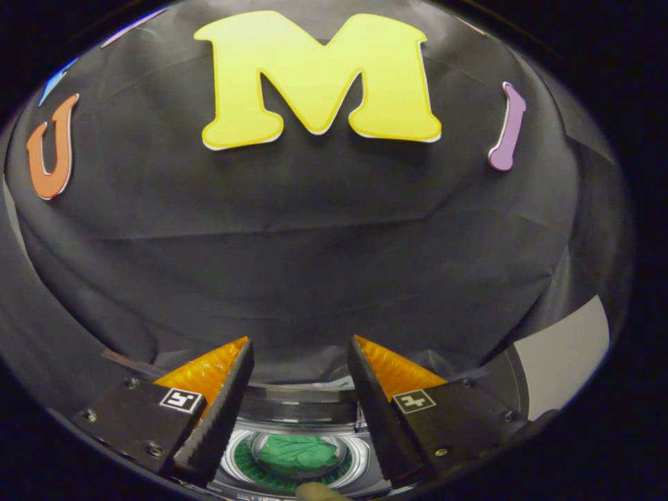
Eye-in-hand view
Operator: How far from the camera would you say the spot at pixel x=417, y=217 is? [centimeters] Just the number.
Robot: 40.7
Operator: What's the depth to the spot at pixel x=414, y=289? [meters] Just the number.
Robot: 0.541
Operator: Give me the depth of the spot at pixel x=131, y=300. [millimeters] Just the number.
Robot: 422
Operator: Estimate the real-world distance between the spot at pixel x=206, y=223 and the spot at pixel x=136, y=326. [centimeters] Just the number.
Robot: 61.6
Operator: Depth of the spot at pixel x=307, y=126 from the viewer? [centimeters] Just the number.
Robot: 26.2
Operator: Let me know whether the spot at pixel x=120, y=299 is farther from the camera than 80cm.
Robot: No.
